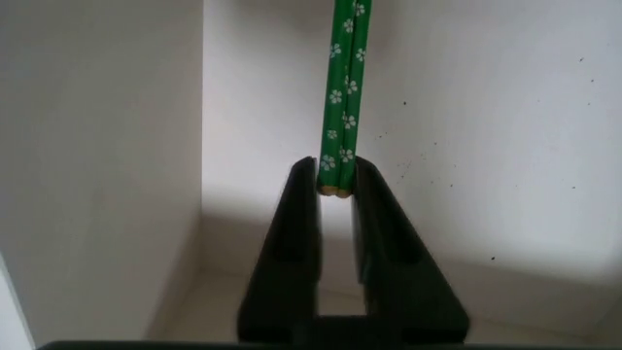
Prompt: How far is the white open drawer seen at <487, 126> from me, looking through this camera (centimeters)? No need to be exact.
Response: I'd say 19 centimeters.

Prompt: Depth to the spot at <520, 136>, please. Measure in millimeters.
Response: Looks like 189 millimeters.

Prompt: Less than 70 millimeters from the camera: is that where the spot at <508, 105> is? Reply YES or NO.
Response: NO.

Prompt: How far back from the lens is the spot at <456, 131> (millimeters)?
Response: The camera is 192 millimeters from the spot at <456, 131>.

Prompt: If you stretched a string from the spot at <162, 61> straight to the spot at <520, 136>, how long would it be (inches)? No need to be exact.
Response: Just about 8 inches.

